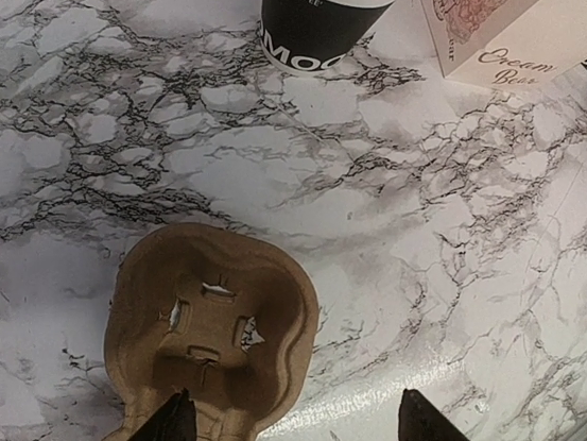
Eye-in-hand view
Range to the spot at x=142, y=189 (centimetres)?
21 cm
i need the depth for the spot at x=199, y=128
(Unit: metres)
0.23 m
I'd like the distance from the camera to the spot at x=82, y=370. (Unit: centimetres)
19 cm
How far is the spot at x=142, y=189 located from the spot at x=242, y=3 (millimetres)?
166 mm
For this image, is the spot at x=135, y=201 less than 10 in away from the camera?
yes
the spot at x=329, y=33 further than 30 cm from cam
no
